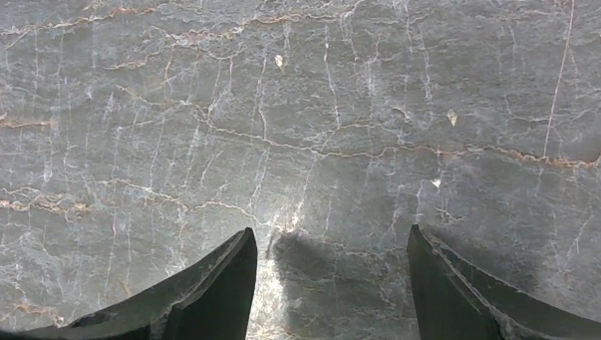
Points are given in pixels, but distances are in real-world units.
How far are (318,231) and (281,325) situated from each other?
0.038m

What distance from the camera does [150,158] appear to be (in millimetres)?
191

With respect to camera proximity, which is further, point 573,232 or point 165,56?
point 165,56

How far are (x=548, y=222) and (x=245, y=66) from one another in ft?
0.427

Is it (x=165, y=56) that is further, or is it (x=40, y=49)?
(x=40, y=49)

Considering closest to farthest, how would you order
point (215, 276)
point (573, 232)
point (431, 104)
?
point (215, 276)
point (573, 232)
point (431, 104)

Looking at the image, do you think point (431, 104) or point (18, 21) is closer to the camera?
point (431, 104)

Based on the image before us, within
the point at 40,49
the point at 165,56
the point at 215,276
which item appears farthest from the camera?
the point at 40,49

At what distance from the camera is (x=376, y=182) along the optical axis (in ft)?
0.519

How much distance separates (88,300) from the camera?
0.189 meters

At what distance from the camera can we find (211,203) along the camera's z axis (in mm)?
178

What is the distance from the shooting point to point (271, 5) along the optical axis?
0.603 feet

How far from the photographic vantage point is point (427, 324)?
117 millimetres

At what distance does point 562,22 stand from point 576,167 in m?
0.052

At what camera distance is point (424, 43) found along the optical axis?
16.1 cm

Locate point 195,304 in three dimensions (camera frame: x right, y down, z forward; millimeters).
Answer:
(-21, 27, 86)

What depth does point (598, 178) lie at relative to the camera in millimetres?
135

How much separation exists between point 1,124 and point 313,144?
0.158 meters

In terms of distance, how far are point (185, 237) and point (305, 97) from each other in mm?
75

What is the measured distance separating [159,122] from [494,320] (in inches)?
6.31

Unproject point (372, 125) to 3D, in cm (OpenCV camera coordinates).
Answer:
(2.7, -1.7, 16.2)

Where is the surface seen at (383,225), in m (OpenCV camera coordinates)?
(0.031, 0.020, 0.155)

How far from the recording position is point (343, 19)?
0.567ft
